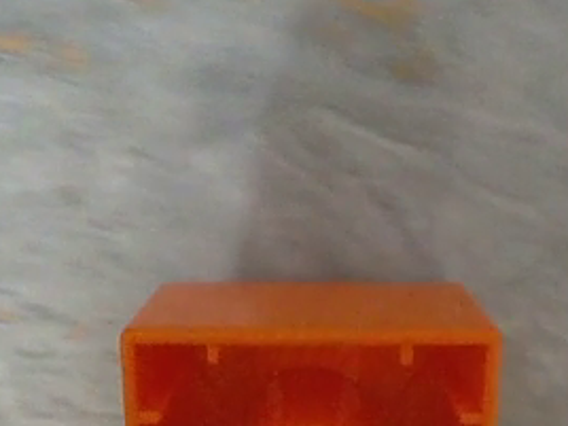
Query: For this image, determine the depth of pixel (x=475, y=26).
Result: About 8.9 cm.
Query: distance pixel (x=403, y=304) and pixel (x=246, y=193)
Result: About 2.2 cm.
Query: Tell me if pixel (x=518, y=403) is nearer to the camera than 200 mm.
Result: Yes.
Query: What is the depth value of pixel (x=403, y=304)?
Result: About 8.1 cm.
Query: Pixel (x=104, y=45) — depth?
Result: About 9.1 cm.
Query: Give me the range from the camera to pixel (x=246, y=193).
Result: About 9.2 cm.
